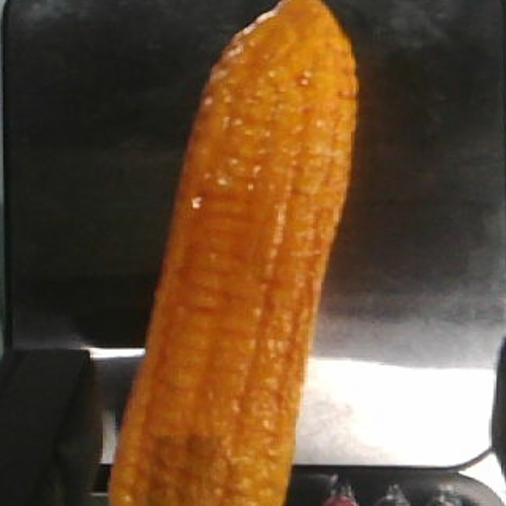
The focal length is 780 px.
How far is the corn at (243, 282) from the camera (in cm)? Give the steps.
Real size ≈ 3.6 cm
Edges: (163, 266), (319, 297)
Size in pixels = sqrt((319 - 163)^2 + (297 - 266)^2) = 159 px
Depth = focal length * real size / size in pixels = 780 * 3.6 / 159 = 17.7 cm
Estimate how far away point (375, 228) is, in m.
0.207
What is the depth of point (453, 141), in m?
0.205
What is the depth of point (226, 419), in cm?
17.0
